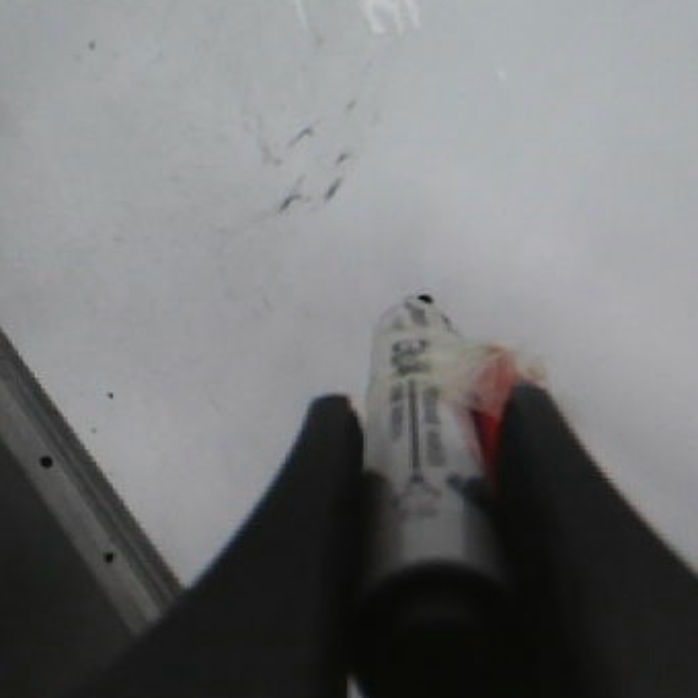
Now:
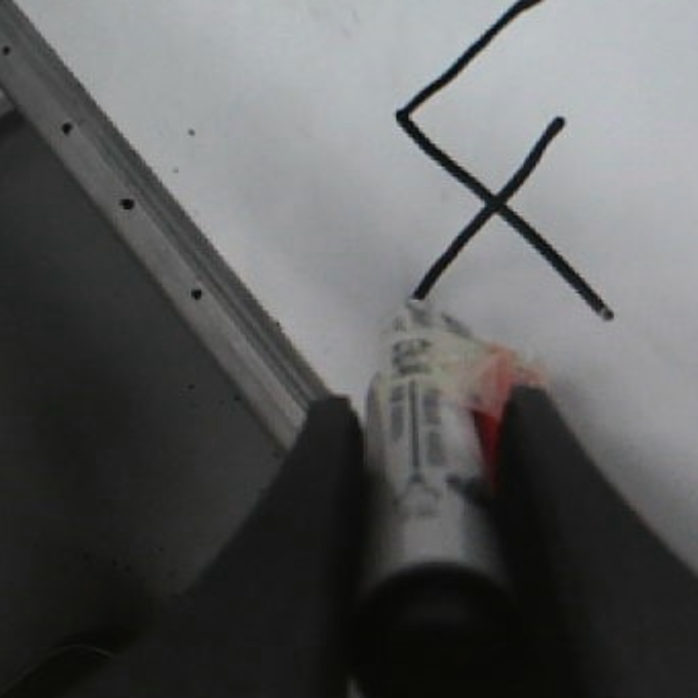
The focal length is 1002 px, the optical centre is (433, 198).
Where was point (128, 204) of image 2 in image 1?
[47, 462]
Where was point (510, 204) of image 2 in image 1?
hidden
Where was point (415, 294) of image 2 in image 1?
hidden
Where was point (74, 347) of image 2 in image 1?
[1, 528]
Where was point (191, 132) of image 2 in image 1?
[111, 395]
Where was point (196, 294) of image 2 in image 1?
[108, 557]
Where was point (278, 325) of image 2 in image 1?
hidden
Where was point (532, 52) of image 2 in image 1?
hidden
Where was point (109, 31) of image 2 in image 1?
[38, 294]
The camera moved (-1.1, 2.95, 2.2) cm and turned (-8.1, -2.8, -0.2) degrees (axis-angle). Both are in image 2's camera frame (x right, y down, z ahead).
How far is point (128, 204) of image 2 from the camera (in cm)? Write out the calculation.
Match in image 1: (47, 462)
Lens distortion: small
Corrected for the turn = (47, 462) rotated by (8.1, 2.8, 0.2) degrees = (111, 311)
Parallax in y = 311 - 204 = 107 px
Pixels from centre = 311 - 198 = 113 px
Depth = (focal length · move down - pixels from centre · move ahead) / parallax = (1002 · 2.95 - 113 · 2.2) / 107 = (2955.9 - 248.6) / 107 = 2707.3 / 107 = 25.3 cm
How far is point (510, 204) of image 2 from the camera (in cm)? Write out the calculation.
Match in image 1: hidden, so can't triangulate
Estimated depth ≈ 19.7 cm
